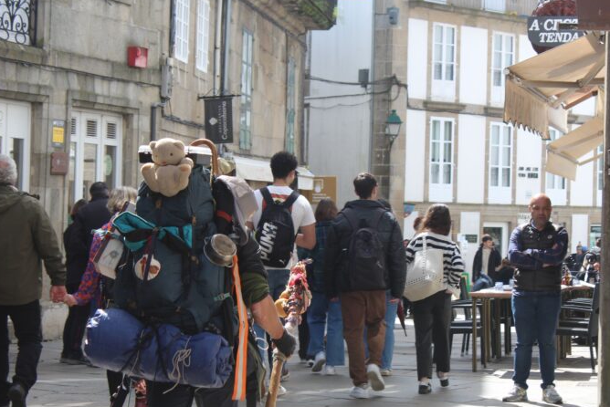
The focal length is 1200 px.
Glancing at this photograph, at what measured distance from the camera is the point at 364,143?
3804 cm

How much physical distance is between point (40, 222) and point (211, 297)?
3.63 meters

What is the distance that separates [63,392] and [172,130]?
9.06 meters

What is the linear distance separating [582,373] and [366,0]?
91.4 ft

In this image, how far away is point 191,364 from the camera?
4.76 meters

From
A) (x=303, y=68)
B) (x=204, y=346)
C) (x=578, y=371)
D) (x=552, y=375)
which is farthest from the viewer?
(x=303, y=68)

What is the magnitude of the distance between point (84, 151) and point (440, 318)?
712cm

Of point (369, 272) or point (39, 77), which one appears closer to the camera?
point (369, 272)

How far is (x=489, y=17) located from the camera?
1582 inches

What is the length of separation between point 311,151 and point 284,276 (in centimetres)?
2931

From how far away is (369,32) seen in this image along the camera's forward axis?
38.5 metres

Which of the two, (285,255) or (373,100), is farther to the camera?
(373,100)

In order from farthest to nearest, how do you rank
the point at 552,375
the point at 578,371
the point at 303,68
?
the point at 303,68 > the point at 578,371 > the point at 552,375

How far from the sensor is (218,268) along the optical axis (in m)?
4.95

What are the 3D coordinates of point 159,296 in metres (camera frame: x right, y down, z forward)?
(-0.59, 0.38, 4.85)

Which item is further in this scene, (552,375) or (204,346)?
(552,375)

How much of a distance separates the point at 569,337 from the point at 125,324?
31.0ft

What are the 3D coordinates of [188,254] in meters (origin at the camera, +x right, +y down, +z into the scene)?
(-0.48, 0.21, 4.89)

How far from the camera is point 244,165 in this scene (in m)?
22.5

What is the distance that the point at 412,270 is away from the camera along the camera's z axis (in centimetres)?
1012

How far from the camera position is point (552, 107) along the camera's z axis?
12.3 metres

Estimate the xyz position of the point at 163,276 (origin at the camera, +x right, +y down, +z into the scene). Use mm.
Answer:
(-574, 299, 4865)

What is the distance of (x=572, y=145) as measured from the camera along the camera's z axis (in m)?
14.0
